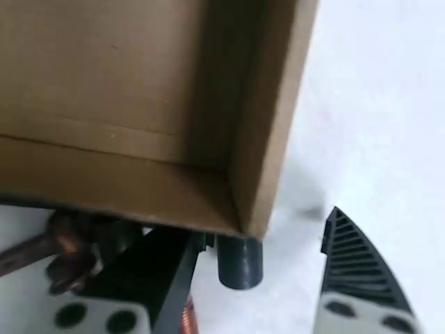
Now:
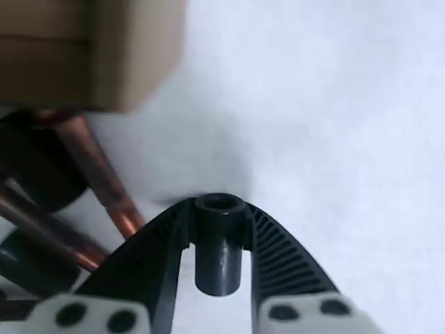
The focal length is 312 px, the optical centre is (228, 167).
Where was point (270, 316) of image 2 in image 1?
on the gripper
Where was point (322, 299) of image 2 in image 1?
on the gripper
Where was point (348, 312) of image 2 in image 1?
on the gripper
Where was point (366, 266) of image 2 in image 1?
out of view
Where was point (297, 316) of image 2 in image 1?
on the gripper
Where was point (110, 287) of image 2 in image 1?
on the gripper
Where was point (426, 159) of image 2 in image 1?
out of view
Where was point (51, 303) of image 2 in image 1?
on the gripper
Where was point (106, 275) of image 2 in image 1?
on the gripper
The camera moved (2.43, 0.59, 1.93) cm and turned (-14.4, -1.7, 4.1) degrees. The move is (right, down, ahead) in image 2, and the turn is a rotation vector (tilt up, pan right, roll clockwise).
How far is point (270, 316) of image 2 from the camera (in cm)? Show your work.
Same point in image 1: it moves with the camera, so can't triangulate
Depth by eye ≈ 7.3 cm
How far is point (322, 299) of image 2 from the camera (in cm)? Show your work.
Same point in image 1: it moves with the camera, so can't triangulate
Depth by eye ≈ 7.8 cm
